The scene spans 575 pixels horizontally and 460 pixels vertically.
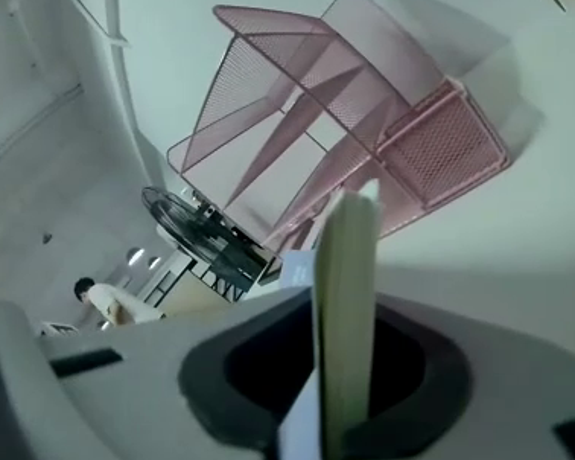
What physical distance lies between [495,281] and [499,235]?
0.107 ft

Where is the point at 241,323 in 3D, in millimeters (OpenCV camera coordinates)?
(-17, 33, 83)

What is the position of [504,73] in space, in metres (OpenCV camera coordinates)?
(0.281, -0.195, 0.170)

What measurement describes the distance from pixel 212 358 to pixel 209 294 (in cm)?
304.8

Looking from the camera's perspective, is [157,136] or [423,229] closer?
[423,229]

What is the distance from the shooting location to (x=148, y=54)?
0.88 m

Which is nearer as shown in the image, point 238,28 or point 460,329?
point 460,329

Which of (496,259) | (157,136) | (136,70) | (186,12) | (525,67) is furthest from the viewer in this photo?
(157,136)

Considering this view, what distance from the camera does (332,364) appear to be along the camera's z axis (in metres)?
0.07

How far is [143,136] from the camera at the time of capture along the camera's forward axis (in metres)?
1.95

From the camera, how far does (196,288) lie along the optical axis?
111.51 inches

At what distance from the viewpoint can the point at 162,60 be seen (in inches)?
33.31

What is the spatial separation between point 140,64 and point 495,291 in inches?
62.63

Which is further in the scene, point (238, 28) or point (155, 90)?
point (155, 90)

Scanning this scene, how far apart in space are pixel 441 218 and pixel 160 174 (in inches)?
131.74

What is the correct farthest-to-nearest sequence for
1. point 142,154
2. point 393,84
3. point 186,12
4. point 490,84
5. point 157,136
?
1. point 142,154
2. point 157,136
3. point 186,12
4. point 393,84
5. point 490,84

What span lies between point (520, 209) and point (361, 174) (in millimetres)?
131

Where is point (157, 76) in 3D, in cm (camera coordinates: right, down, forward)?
(-71.0, -73.1, 97.7)

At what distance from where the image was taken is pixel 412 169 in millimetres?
169

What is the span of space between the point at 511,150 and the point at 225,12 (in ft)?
0.92

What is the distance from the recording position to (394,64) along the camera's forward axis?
32.9 cm

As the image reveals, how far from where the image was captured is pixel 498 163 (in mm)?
125

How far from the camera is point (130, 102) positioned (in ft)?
4.75
